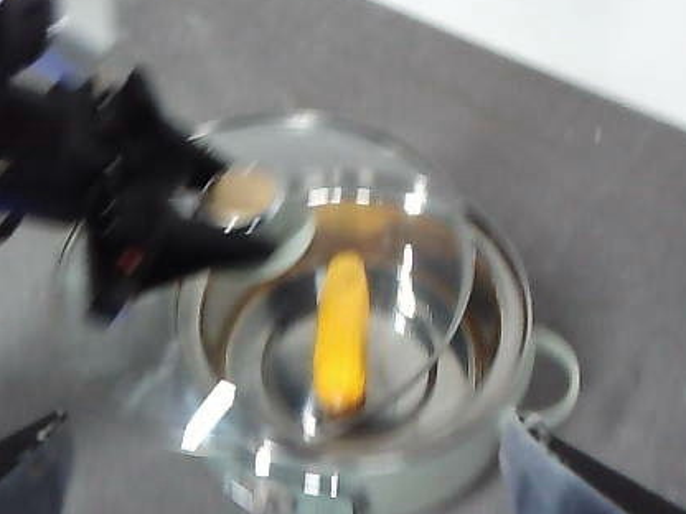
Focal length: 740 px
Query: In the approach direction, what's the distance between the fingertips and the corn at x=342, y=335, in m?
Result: 0.378 m.
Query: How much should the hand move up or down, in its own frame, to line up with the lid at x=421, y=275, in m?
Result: 0.120 m down.
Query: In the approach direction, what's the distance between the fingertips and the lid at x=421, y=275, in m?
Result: 0.418 m.
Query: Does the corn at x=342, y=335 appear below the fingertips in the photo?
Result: No.
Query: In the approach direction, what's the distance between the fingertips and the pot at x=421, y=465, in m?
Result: 0.258 m.
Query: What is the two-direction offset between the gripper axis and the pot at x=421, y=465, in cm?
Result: 6.9 cm right, 17.8 cm down.
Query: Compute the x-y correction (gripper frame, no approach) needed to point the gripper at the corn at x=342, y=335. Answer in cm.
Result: 3.0 cm right, 15.1 cm down.
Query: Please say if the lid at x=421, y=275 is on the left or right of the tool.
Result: Right.
